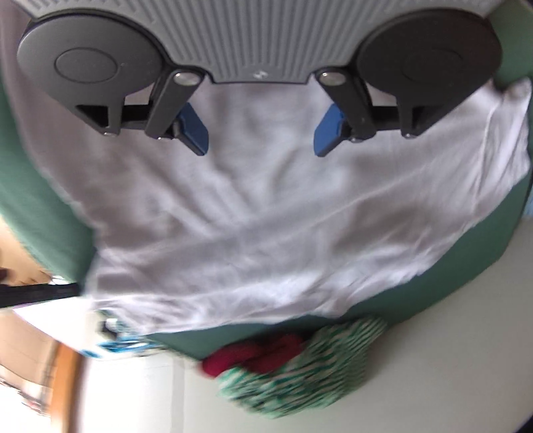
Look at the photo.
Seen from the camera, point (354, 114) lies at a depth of 3 inches.
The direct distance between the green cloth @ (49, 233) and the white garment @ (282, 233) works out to 10 inches.
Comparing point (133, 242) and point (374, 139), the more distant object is point (133, 242).
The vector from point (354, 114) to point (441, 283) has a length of 20 inches.
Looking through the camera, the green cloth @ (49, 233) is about 8 inches away.
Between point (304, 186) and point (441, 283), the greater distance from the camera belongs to point (441, 283).
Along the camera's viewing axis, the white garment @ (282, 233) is 9 inches out.
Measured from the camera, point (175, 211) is 8 inches away.
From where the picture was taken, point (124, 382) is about 26 inches away.
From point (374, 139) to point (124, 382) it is 41 inches.
